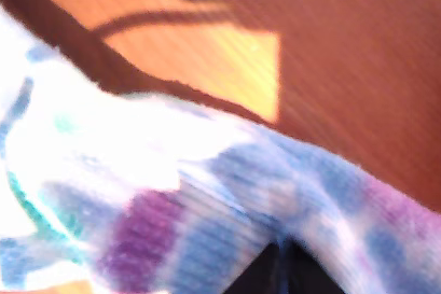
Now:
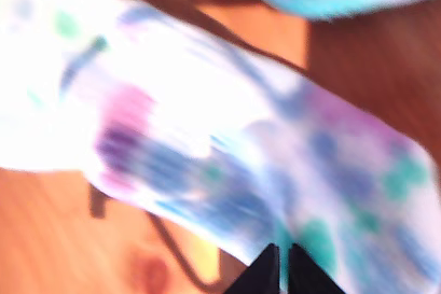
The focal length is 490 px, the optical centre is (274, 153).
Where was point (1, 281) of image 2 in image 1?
out of view
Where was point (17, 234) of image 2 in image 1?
out of view
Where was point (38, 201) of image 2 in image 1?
out of view
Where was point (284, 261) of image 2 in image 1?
on the gripper
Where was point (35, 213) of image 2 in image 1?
out of view
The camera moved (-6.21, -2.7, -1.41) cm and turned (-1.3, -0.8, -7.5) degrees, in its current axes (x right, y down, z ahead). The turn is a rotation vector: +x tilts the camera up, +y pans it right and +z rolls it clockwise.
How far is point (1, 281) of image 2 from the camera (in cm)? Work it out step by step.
In image 1: out of view, so can't triangulate
Depth by eye: about 19.7 cm
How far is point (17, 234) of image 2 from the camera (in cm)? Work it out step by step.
In image 1: out of view, so can't triangulate
Depth by eye: about 19.2 cm
